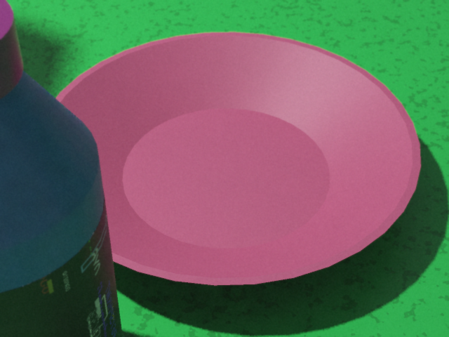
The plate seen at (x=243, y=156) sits 34.2 centimetres from the camera.
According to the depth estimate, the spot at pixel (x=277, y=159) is 34.1 centimetres from the camera.
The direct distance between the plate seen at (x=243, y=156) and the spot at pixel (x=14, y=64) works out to 17.0 centimetres.
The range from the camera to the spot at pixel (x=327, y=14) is 42.9 centimetres.
